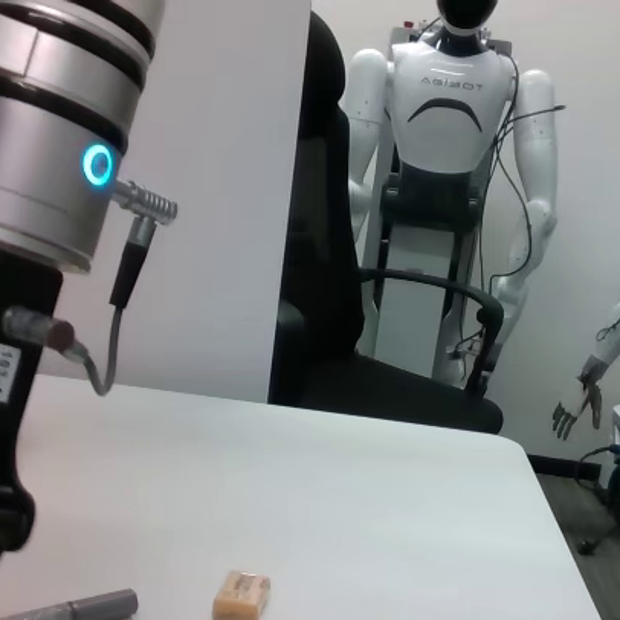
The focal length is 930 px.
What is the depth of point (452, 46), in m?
2.221
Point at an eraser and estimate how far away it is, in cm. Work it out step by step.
Location: (243, 596)
Edge pixels: (216, 594), (264, 603)
Size in the image = sqrt((264 - 216)**2 + (603 - 594)**2) = 49 px
True size ~ 2.4 cm
Distance = focal length * true size / size in the image = 930 * 2.4 / 49 = 45.6 cm
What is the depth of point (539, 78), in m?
2.255
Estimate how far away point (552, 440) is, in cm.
297.6
